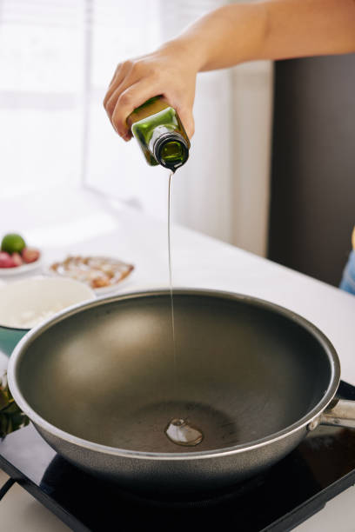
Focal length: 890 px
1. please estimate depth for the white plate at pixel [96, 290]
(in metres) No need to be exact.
Maybe 1.64 m.
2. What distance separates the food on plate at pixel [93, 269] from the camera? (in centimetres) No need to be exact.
It's roughly 172 cm from the lens.
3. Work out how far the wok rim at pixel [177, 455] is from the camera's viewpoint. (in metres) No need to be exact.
The camera is 0.95 m from the wok rim at pixel [177, 455].
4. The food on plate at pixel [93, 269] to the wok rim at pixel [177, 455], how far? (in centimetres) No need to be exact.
That's roughly 81 cm.
